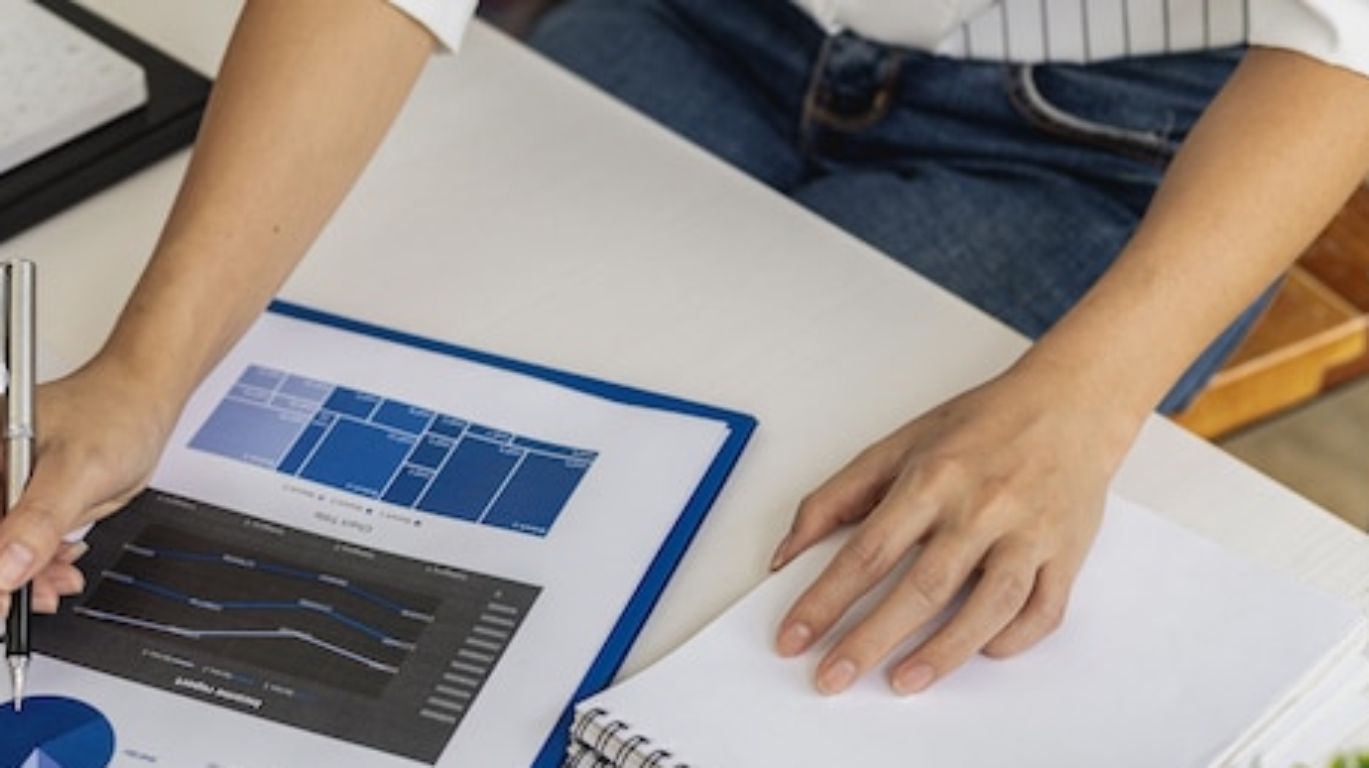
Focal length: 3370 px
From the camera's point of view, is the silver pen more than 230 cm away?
No.
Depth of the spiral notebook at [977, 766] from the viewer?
About 93.0 cm.
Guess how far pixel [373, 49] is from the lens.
I'd estimate 109.6 cm.
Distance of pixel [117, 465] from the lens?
Approximately 100.1 cm.
